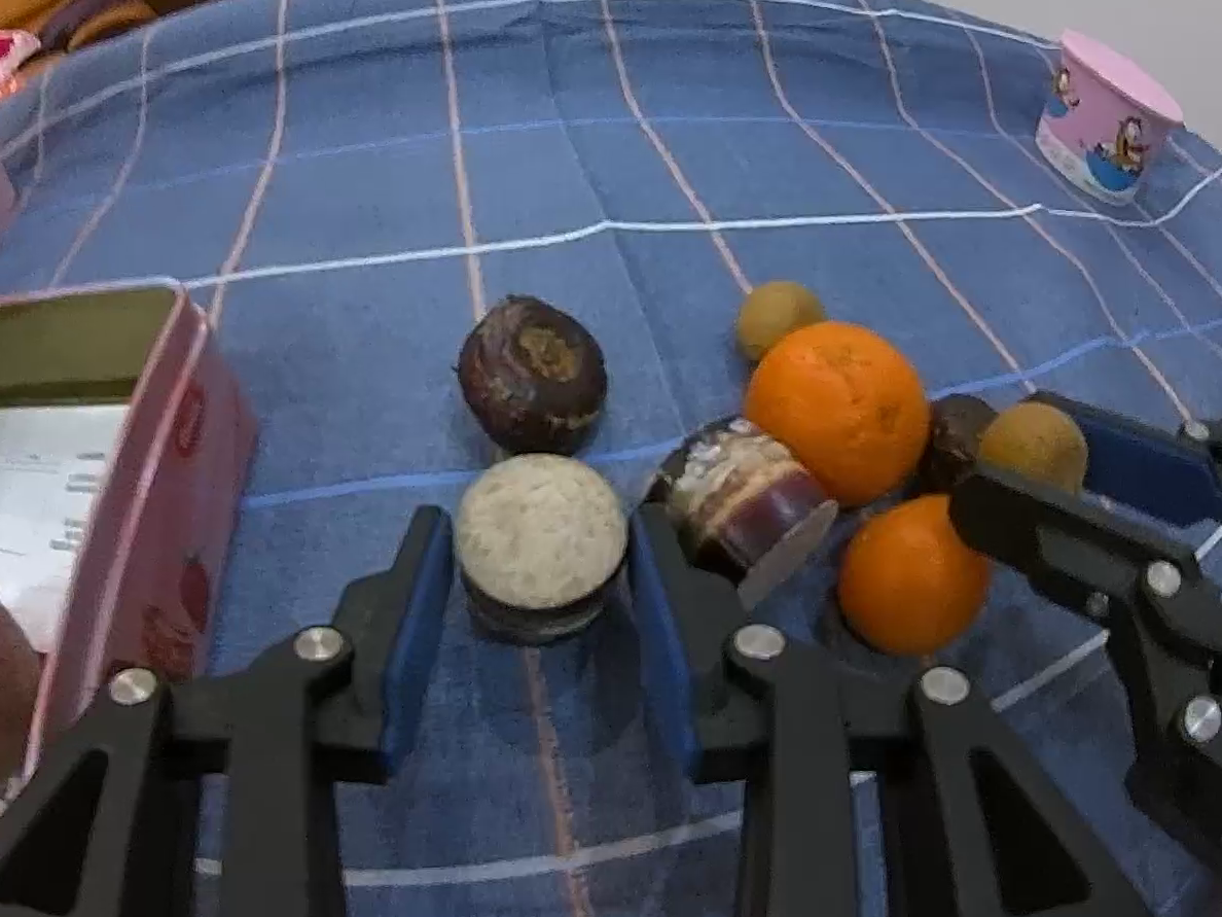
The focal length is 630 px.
Seen from the wrist camera, is moving the dark purple round fruit at (533, 374) toward the pink tin at (166, 487) a move to the right or to the left?
Left.
Can you tell me if the dark purple round fruit at (533, 374) is narrow enough for a gripper that opens to 2.1 cm?
No.
is the halved fruit at (538, 549) left or right of the pink tin at (166, 487) in this picture?
Right.
The dark purple round fruit at (533, 374) remains still. In the picture, must the halved fruit at (538, 549) travel down or up to get to it?
Up.
